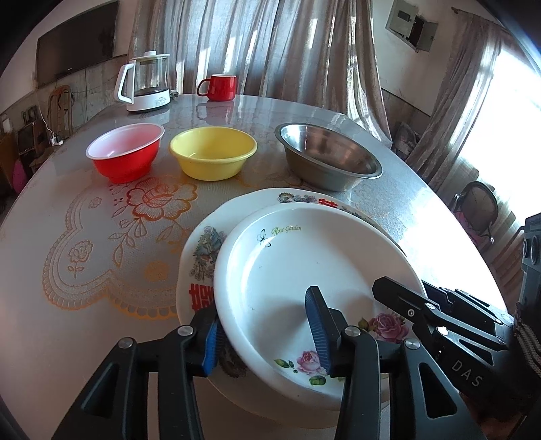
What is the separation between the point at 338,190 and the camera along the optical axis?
281 millimetres

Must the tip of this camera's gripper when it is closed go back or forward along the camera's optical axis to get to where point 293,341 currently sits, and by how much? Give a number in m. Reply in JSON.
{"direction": "back", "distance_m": 0.019}

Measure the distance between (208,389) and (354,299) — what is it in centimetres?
12.4

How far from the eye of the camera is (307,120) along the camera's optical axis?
52.7 centimetres

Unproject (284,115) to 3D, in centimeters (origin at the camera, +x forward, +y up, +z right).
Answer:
(50.9, 33.5, 4.3)

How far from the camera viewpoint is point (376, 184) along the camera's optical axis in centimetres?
34.8

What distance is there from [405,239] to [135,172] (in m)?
0.381

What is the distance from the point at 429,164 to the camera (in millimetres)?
1706

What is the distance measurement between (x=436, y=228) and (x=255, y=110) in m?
0.533

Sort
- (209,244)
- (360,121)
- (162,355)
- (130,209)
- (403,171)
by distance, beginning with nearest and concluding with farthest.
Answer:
(162,355), (209,244), (130,209), (403,171), (360,121)

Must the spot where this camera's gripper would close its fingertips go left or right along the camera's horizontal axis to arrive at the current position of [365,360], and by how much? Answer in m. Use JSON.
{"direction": "right", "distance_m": 0.035}

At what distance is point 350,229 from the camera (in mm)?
164

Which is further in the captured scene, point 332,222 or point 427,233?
point 427,233

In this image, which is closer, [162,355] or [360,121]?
[162,355]

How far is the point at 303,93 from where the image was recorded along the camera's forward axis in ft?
4.578

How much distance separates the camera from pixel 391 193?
0.343 meters

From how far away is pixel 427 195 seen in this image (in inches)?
15.82

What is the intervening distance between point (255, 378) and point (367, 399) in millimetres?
63

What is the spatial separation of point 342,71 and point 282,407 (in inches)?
74.28

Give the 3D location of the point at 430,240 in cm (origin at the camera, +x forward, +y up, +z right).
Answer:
(27.7, -0.7, 27.6)

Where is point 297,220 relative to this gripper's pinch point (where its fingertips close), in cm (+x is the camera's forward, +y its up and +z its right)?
(2.6, 4.7, 2.2)

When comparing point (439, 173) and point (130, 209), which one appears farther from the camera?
point (439, 173)

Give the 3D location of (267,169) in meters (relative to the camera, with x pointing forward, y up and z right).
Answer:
(0.293, 0.098, -0.002)

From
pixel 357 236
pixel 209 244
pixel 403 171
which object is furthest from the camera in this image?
pixel 403 171

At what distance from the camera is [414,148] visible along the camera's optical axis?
1.840 metres

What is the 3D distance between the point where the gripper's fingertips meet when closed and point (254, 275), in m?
0.014

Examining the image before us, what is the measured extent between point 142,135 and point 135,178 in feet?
0.246
